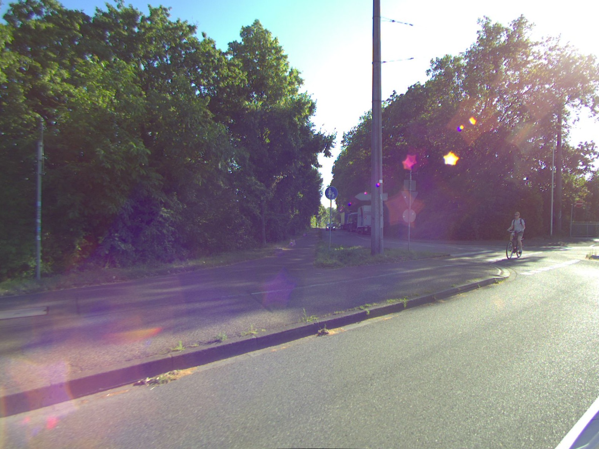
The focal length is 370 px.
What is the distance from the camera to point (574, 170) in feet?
111

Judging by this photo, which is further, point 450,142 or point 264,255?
point 450,142

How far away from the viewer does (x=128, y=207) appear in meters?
10.6

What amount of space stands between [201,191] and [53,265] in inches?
299

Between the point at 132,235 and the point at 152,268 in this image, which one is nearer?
the point at 152,268

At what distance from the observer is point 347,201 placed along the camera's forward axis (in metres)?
52.9

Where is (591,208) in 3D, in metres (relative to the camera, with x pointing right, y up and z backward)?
(26.22, 1.33, -32.22)

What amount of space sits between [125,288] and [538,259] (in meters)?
13.9

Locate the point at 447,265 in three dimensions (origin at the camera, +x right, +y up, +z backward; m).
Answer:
(4.58, -1.22, -11.33)

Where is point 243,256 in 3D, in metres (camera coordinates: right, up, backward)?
(-2.00, -1.12, -13.61)

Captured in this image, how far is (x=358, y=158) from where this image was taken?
155 feet

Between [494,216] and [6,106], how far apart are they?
30674mm

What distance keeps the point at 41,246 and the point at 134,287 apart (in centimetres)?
319

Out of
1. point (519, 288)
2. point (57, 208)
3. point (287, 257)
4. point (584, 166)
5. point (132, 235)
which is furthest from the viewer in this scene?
point (584, 166)

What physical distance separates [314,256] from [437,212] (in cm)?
2109

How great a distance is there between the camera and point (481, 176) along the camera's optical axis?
30.9 metres

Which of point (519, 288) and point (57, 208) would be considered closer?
point (519, 288)

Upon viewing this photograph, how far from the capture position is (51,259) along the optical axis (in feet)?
29.8

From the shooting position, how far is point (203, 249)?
1573 centimetres

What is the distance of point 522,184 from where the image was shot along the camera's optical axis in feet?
112

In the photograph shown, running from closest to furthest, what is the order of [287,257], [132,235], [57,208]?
[57,208]
[132,235]
[287,257]

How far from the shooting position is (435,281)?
8.16 m

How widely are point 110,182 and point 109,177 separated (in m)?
0.32
